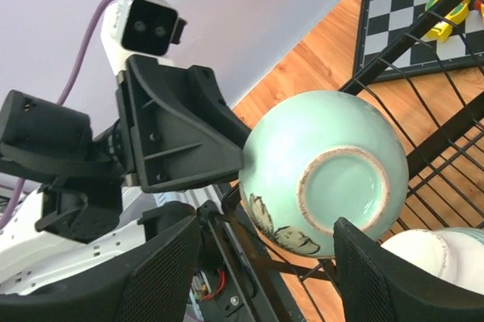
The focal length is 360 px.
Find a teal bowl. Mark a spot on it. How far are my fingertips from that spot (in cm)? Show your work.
Where the fingertips would meet: pixel (265, 225), depth ≈ 14.9 cm
Teal bowl: pixel (323, 173), depth ≈ 19.9 cm
Ahead = object depth − fingertip depth = 19.9 − 14.9 = 5.0 cm
Right of the fingertips ≈ 3.0 cm
Down from the fingertips ≈ -2.2 cm
Straight-line distance = √(ahead² + right² + down²) = √(5.0² + 3.0² + (-2.2)²) = 6.2 cm
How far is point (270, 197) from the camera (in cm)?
21.6
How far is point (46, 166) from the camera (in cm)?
28.8
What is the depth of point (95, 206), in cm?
34.1
